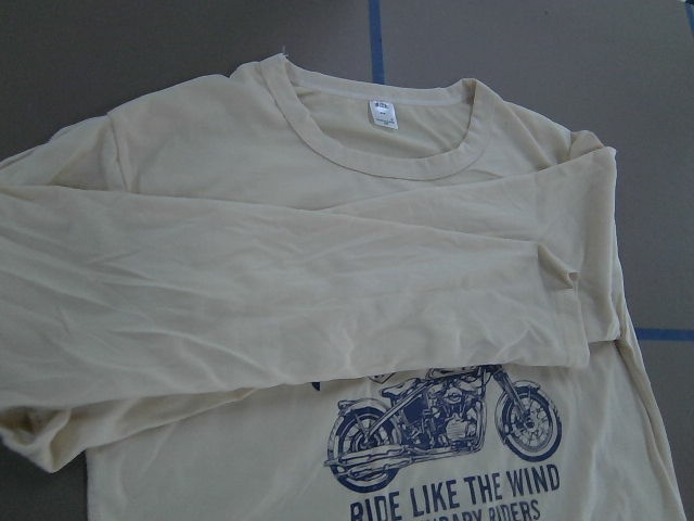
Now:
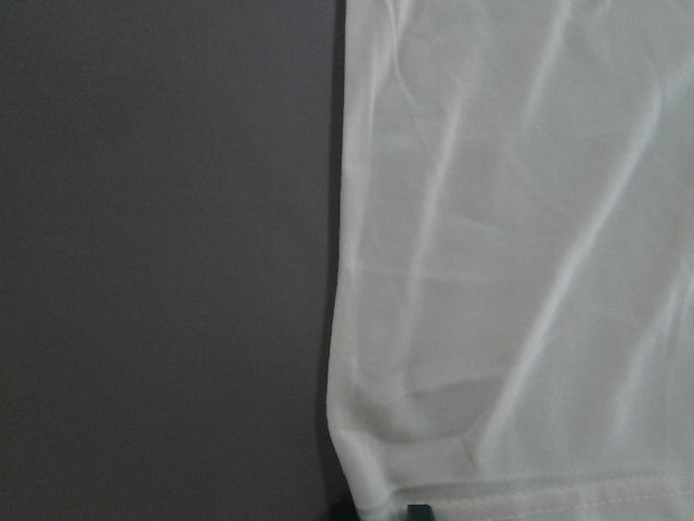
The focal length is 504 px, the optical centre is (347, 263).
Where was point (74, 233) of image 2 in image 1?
out of view
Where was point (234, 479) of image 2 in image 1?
out of view
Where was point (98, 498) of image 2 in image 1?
out of view
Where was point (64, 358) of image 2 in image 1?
out of view
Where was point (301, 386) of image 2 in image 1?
out of view
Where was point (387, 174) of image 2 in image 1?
out of view
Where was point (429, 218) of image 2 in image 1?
out of view
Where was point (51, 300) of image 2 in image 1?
out of view
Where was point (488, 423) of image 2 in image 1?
out of view
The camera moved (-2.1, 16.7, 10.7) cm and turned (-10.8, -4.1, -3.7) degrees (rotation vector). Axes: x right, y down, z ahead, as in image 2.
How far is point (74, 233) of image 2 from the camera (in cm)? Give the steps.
Same point in image 1: out of view, so can't triangulate
Depth ≈ 14.2 cm
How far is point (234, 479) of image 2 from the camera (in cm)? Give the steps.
Same point in image 1: out of view, so can't triangulate
Depth ≈ 14.8 cm
